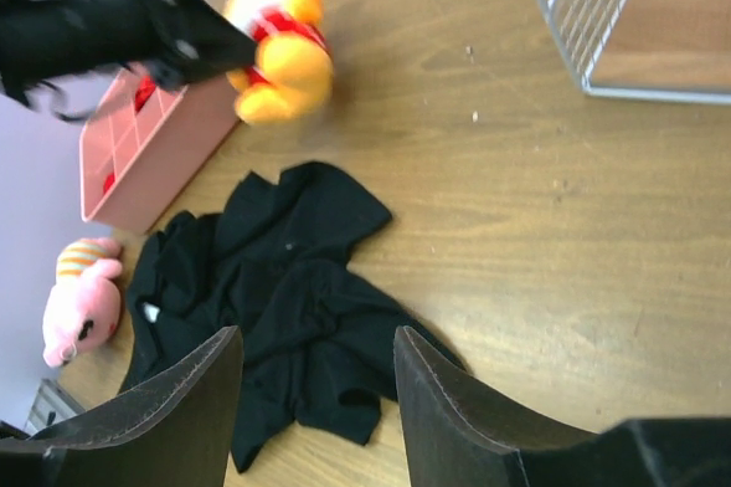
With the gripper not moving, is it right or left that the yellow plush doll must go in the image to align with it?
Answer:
Right.
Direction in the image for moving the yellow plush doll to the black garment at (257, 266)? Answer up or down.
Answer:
Down.
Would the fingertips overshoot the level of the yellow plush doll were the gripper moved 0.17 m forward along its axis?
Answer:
No.
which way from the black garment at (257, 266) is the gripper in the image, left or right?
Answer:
Right.
